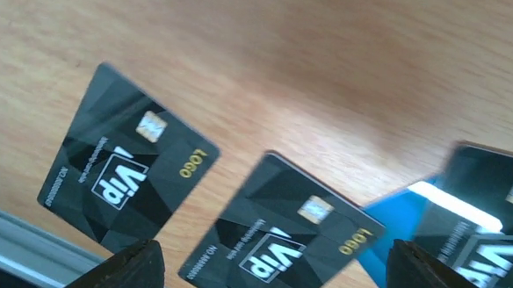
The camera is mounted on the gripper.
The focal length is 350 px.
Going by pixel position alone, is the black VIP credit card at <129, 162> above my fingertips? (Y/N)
Y
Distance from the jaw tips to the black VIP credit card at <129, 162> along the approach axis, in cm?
4.8cm
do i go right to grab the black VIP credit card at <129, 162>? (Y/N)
N
